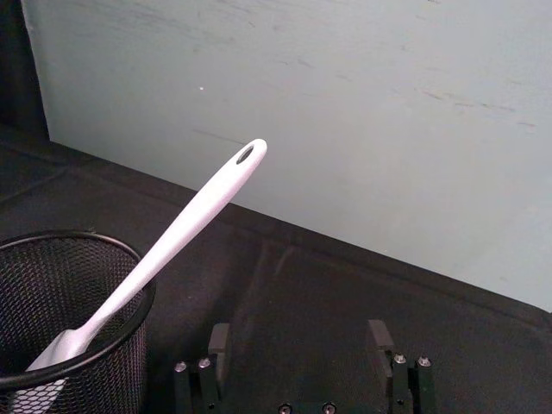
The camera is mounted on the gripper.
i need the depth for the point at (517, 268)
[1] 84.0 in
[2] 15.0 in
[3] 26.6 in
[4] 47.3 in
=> 3
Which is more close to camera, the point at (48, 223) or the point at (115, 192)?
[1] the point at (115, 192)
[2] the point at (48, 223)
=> 2
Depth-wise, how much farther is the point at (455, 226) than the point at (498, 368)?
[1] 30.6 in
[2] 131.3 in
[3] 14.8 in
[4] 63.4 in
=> 3
